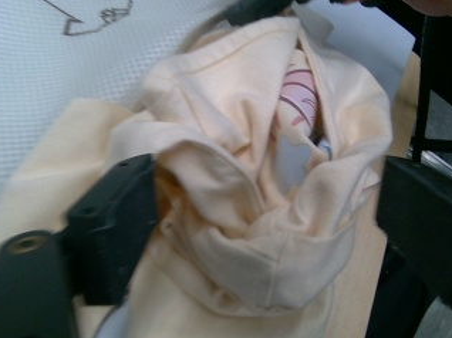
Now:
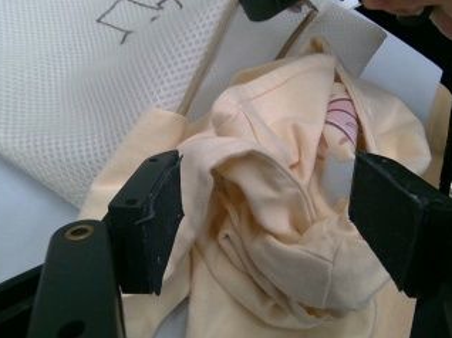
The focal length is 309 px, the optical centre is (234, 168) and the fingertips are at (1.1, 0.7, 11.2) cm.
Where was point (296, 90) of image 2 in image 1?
[249, 60]
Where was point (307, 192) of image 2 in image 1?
[255, 180]
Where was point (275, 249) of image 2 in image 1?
[217, 243]
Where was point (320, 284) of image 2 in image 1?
[263, 284]
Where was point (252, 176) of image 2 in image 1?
[190, 165]
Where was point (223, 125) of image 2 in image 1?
[156, 104]
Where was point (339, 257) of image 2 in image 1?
[284, 255]
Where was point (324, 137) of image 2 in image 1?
[277, 115]
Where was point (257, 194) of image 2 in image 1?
[195, 184]
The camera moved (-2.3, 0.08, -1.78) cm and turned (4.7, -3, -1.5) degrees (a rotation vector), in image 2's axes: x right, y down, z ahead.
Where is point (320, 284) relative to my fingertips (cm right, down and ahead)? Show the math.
Match in image 1: (263, 284)
Lens distortion: small
Without the rotation = (263, 284) rotated by (-4.7, 3, 1.5) degrees = (277, 316)
Parallax in x = 277 - 320 = -43 px
Pixels from centre = 277 - 234 = 43 px
Depth = (focal length × move right - pixels from centre × move ahead) / parallax = (309 × (-2.3) - 43 × (-1.78)) / (-43) = (-710.7 - (-76.54)) / (-43) = -634.16 / (-43) = 14.7 cm
Right of the camera = (x - centre x) × depth / focal length = (320 - 234) × 14.7 / 309 = 4.1 cm
Down from the camera = (y - centre y) × depth / focal length = (284 - 168) × 14.7 / 309 = 5.5 cm
Offset = (right, down, depth) - fingertips = (4.1, 5.5, 14.7) - (1.1, 0.7, 11.2) = (3.0, 4.8, 3.5) cm
Between the fingers? no
